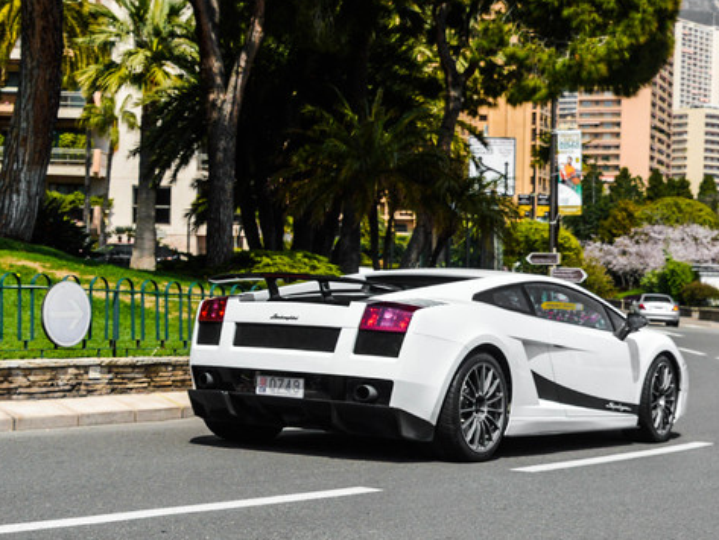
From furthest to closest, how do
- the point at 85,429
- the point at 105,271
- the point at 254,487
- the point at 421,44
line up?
the point at 421,44 > the point at 105,271 > the point at 85,429 > the point at 254,487

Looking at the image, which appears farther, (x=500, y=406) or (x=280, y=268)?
(x=280, y=268)

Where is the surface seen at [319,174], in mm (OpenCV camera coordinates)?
(-738, -1790, 22815)

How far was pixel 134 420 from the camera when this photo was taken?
10913 millimetres

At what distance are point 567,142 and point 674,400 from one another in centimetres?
3104

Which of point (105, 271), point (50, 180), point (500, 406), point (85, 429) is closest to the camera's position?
point (500, 406)

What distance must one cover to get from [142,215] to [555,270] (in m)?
16.7

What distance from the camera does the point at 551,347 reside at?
9041 millimetres

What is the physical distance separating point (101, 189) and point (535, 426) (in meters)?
73.3

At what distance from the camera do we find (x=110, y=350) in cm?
1282

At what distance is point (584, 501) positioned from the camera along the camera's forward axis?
6.95m

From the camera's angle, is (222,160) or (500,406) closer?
(500,406)

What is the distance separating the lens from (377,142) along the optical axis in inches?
889

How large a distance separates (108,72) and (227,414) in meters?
37.8

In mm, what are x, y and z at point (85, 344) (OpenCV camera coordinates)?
(-2816, 767, 12625)

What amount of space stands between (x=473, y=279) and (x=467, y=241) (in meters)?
18.2

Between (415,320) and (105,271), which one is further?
(105,271)

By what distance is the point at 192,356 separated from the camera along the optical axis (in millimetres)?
8901

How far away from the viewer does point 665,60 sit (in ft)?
99.5

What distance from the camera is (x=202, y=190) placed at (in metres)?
30.6

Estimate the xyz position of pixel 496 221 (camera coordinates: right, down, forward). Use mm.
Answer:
(2780, -989, 24703)

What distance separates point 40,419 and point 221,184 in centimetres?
1205

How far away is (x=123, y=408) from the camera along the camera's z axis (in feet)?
35.9
